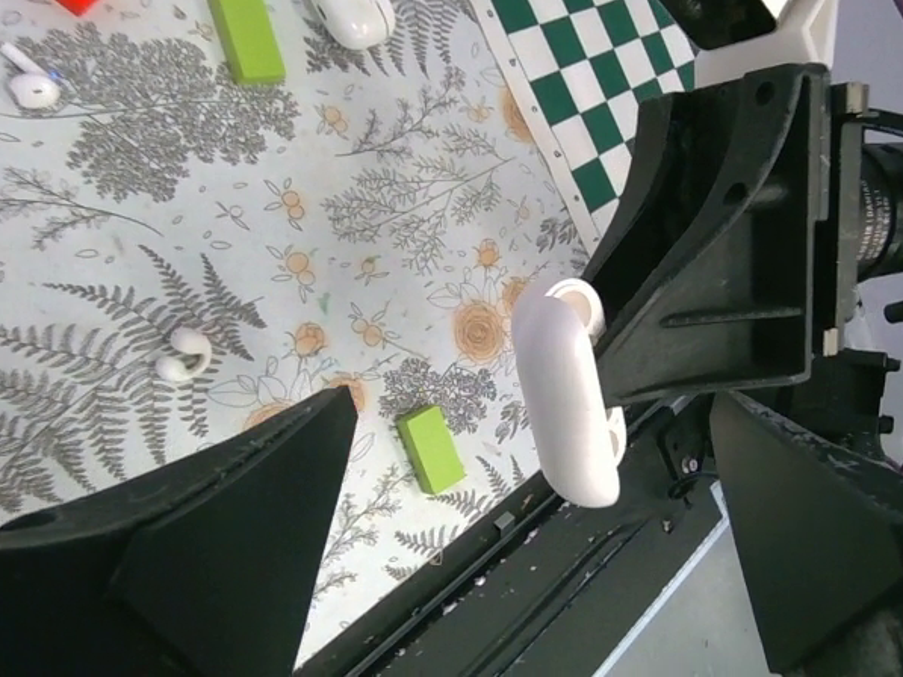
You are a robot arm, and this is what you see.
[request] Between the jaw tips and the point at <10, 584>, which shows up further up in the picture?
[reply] the jaw tips
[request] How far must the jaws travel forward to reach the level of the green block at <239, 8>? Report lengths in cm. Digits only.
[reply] 27.4
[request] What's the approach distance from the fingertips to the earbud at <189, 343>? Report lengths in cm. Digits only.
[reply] 11.6
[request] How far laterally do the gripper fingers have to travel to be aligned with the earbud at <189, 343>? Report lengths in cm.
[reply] 17.1 to the left
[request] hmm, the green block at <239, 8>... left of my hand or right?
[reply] left
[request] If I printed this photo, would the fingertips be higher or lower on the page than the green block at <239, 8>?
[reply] lower
